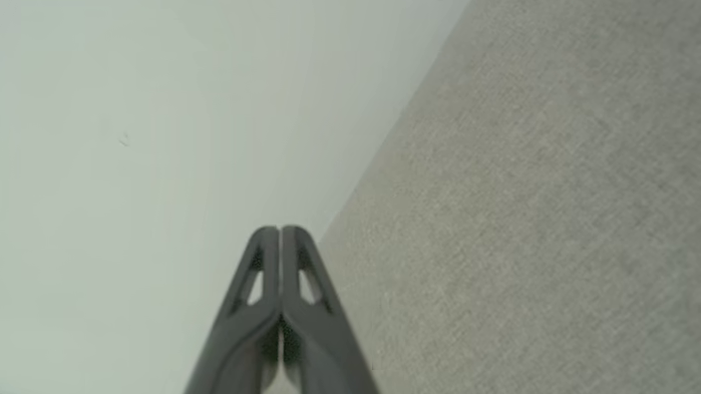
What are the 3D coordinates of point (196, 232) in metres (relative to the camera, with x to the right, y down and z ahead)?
(-0.228, 0.053, 0.700)

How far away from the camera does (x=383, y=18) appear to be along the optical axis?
0.578m

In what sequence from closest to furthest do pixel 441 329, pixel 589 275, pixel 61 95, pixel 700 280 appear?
pixel 700 280 → pixel 589 275 → pixel 441 329 → pixel 61 95

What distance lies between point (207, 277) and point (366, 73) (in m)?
0.395

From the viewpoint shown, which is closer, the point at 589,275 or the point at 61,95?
the point at 589,275

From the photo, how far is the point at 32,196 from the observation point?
2.033ft

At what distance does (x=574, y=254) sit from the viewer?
0.199 m

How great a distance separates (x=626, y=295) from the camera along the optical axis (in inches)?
6.96

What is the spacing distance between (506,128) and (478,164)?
23 millimetres

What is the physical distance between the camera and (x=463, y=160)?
28.8 centimetres

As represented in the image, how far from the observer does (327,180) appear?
2.230ft

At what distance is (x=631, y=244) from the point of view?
18.1 centimetres

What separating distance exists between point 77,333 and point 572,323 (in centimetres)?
79.9

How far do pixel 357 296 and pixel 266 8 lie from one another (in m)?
0.366

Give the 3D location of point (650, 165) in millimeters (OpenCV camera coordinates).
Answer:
(103, -11, 186)

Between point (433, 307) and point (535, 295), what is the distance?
0.212ft

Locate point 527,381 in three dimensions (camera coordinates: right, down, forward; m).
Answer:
(0.067, 0.071, 0.196)

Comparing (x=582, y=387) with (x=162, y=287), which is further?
(x=162, y=287)

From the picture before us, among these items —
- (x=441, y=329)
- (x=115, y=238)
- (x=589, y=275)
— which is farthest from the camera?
(x=115, y=238)

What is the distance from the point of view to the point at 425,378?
0.806ft

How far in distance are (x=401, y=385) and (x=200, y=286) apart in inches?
22.23

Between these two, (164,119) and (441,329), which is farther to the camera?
(164,119)

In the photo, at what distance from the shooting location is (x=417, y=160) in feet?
1.114
